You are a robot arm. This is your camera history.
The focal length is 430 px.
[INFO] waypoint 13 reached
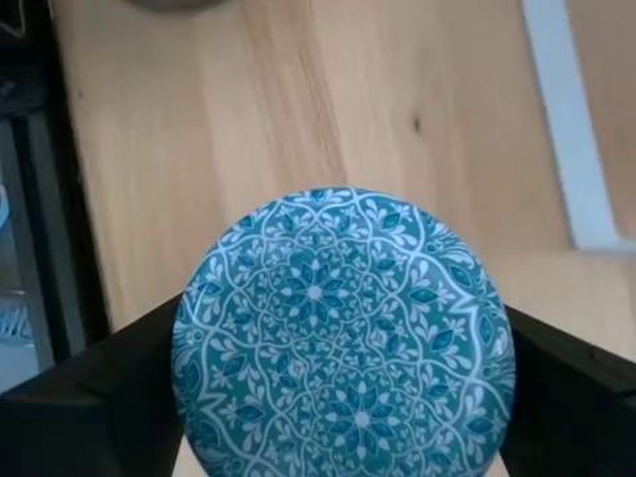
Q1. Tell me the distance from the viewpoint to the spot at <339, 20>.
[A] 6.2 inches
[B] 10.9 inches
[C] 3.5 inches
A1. A

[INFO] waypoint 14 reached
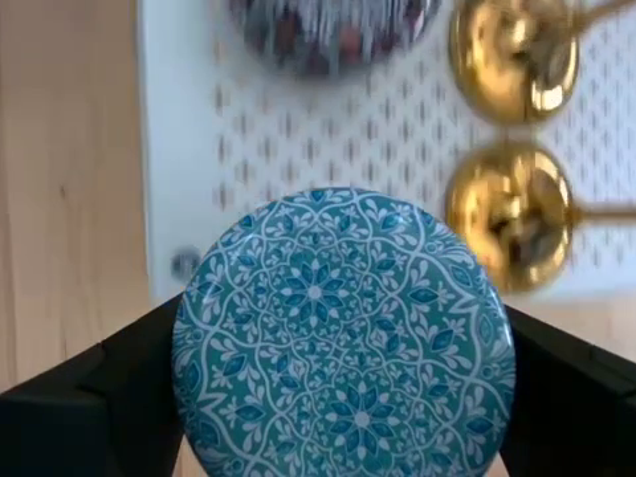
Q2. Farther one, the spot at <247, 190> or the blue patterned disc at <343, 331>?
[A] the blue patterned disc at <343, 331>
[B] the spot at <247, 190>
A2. B

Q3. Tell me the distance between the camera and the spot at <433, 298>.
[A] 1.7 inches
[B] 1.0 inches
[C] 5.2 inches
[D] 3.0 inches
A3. D

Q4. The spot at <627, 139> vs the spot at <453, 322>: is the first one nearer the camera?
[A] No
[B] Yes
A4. A

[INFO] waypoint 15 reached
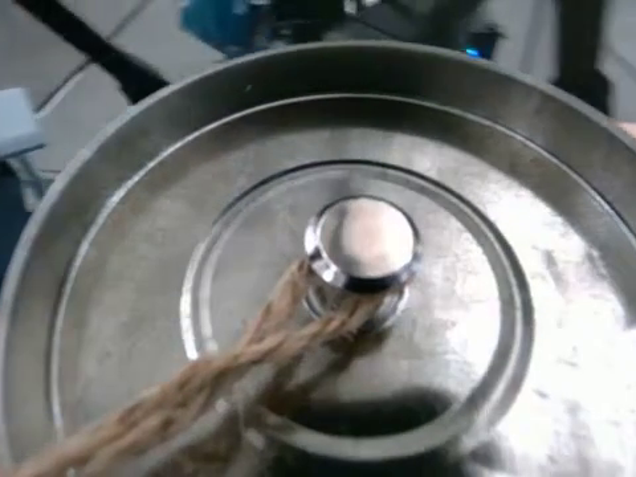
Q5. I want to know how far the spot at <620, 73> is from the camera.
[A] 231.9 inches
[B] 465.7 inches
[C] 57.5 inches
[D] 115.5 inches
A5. D

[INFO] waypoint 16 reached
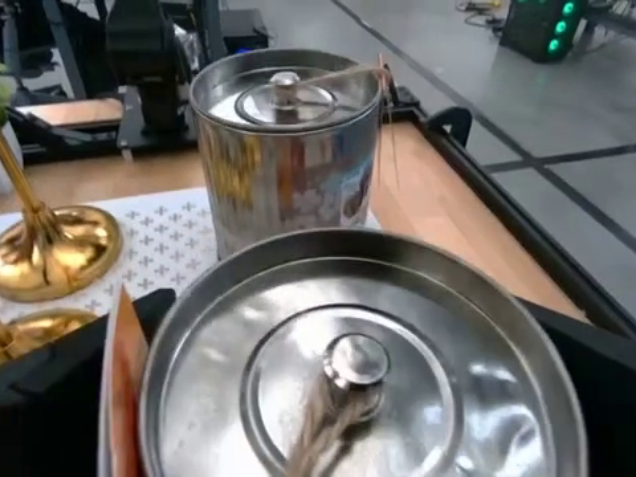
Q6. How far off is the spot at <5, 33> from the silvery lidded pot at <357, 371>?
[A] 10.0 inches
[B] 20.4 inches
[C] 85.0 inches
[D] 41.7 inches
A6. C

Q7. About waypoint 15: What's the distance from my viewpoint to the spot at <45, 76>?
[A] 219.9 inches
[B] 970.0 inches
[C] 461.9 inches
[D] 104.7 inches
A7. D

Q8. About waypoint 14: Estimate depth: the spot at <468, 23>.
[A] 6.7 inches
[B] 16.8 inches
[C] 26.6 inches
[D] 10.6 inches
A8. A

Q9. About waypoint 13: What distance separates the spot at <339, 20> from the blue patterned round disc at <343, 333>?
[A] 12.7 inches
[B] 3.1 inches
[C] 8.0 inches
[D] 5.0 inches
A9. D

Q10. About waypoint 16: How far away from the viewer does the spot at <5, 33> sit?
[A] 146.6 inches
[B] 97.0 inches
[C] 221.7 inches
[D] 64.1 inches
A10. D

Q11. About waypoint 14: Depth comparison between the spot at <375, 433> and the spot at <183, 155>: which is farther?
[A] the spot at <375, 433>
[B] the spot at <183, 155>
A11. B

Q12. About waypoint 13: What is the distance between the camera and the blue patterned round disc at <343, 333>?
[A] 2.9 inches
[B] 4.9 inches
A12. A

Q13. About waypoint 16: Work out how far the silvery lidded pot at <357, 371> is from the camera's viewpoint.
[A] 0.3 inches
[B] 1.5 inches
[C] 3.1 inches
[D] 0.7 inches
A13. C

